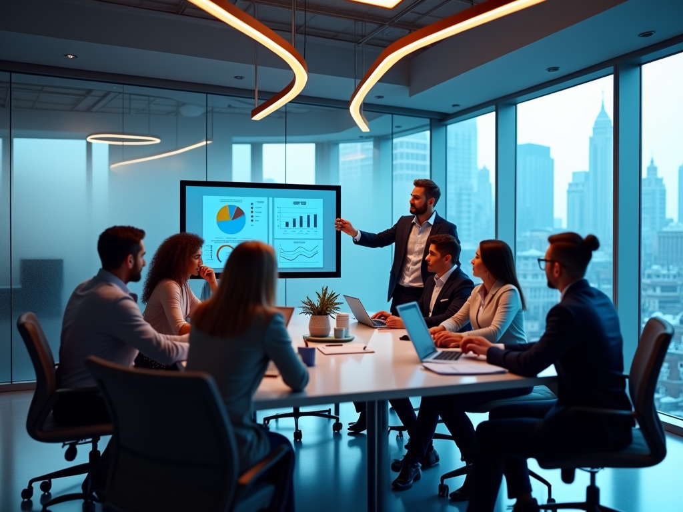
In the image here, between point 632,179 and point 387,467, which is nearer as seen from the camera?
point 387,467

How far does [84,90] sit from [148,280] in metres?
3.02

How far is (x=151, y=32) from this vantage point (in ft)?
16.8

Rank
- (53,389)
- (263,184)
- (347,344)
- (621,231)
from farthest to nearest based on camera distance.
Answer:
(263,184), (621,231), (347,344), (53,389)

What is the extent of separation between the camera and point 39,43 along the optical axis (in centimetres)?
491

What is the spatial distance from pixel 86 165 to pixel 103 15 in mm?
1396

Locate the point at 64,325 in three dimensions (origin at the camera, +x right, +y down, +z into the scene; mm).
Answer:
(-1244, 310, 2697)

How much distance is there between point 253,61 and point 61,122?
73.7 inches

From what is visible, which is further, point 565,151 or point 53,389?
point 565,151

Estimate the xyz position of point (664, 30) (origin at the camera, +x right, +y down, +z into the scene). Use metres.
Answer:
(2.30, -1.61, 4.29)

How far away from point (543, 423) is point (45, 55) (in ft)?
16.4

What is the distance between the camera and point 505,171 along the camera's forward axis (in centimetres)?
637

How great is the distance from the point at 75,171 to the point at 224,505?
15.2 feet

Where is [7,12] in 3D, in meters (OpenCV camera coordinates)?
(-2.58, -1.89, 4.65)

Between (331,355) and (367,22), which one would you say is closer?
(331,355)

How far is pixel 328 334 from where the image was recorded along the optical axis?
3318 millimetres

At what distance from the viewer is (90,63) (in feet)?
17.7

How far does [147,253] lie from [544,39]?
408 cm

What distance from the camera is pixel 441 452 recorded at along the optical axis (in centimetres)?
396

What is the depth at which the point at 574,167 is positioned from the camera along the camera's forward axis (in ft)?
18.2

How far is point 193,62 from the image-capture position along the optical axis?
538cm

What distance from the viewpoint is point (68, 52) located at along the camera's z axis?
512cm

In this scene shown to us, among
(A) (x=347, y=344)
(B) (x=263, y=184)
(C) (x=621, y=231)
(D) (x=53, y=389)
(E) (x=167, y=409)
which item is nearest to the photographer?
(E) (x=167, y=409)
